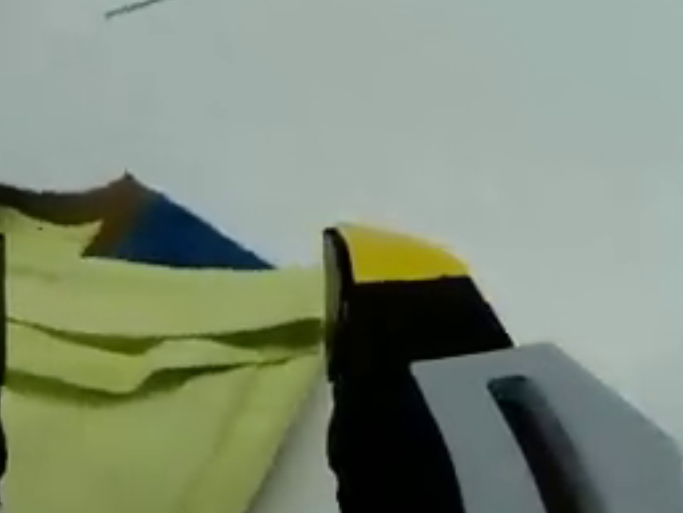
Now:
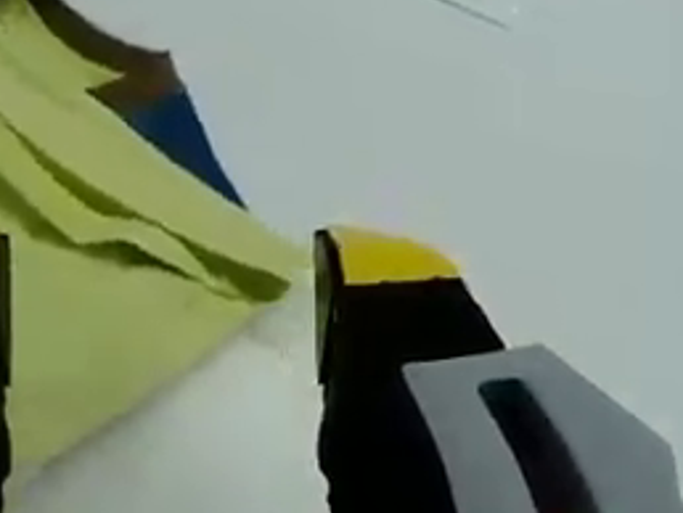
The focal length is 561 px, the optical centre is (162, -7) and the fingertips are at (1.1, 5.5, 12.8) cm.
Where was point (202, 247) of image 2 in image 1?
[235, 333]
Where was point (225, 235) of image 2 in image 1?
[252, 308]
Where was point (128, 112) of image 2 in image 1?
[122, 249]
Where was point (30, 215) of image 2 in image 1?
[77, 392]
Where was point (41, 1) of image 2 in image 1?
[18, 202]
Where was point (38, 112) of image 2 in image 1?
[48, 299]
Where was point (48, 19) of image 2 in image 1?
[32, 213]
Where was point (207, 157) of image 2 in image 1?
[213, 240]
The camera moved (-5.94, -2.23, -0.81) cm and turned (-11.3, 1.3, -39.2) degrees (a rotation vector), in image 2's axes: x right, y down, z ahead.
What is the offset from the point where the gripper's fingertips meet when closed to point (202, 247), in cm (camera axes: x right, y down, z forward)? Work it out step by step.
Same point in image 1: (235, 333)
Lens distortion: too large to triangulate
Depth by eye ≈ 18.0 cm
Right of the camera ≈ 1.4 cm
Down from the camera ≈ 8.8 cm
Offset = (right, down, depth) − fingertips = (1.4, 8.8, 18.0) − (1.1, 5.5, 12.8) = (0.3, 3.3, 5.2) cm
Is that point where the fingertips would close? no
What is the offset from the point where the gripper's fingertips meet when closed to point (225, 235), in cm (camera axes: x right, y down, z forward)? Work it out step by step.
Same point in image 1: (252, 308)
Lens distortion: too large to triangulate
Depth by eye ≈ 18.7 cm
Right of the camera ≈ 2.3 cm
Down from the camera ≈ 8.7 cm
Offset = (right, down, depth) − fingertips = (2.3, 8.7, 18.7) − (1.1, 5.5, 12.8) = (1.2, 3.2, 5.9) cm
Is that point where the fingertips would close? no
